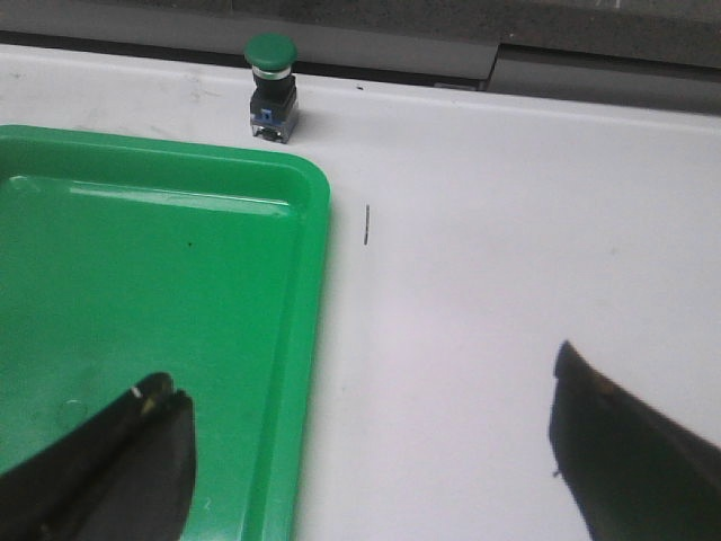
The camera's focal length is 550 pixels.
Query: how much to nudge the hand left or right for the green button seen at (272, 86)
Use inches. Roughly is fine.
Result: left 3 inches
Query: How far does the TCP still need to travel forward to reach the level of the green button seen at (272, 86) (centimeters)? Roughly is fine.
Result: approximately 34 centimeters
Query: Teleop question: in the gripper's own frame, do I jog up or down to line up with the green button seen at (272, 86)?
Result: up
